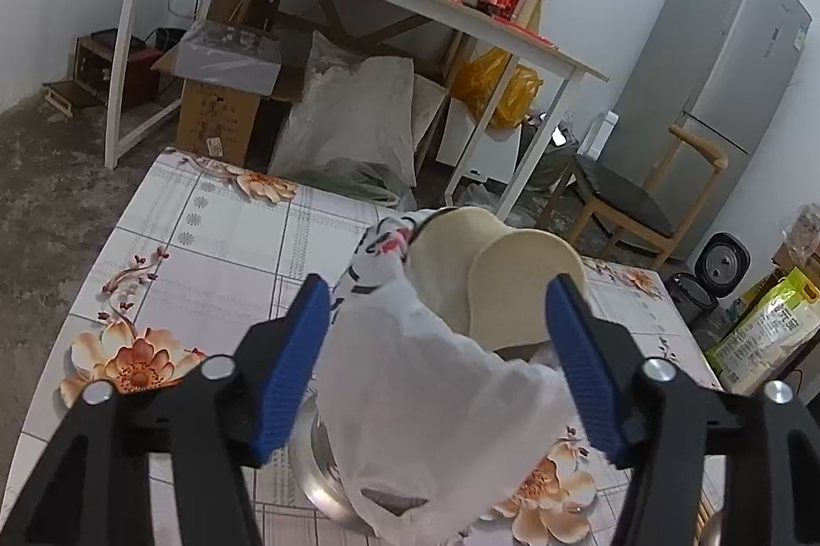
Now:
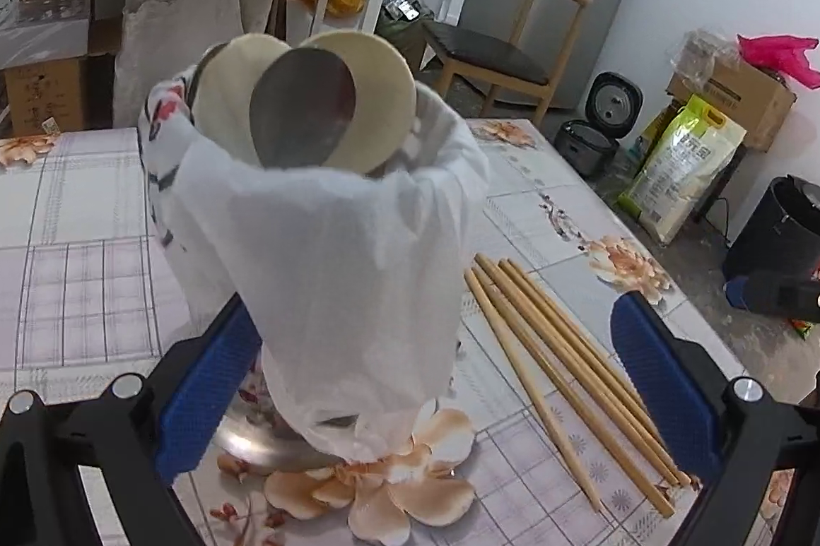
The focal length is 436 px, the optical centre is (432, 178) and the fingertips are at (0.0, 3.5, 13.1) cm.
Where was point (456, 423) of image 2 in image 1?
[586, 481]
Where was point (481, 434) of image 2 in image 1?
[600, 492]
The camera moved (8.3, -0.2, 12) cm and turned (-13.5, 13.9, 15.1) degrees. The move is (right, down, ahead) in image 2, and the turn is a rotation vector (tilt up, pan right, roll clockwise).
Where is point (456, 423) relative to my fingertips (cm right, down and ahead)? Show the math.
Match in image 1: (586, 481)
Lens distortion: too large to triangulate
Depth ~ 21.9 cm
Right of the camera ~ 1.3 cm
Down from the camera ~ 13.9 cm
From the fingertips = (right, down, depth) - fingertips = (1.3, 13.9, 21.9) - (0.0, 3.5, 13.1) = (1.3, 10.4, 8.8) cm
Would the fingertips close on that exact spot? no
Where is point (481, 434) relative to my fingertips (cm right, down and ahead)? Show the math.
Match in image 1: (600, 492)
Lens distortion: too large to triangulate
Depth ~ 21.6 cm
Right of the camera ~ 2.8 cm
Down from the camera ~ 14.5 cm
From the fingertips = (right, down, depth) - fingertips = (2.8, 14.5, 21.6) - (0.0, 3.5, 13.1) = (2.8, 11.0, 8.5) cm
Would the fingertips close on that exact spot? no
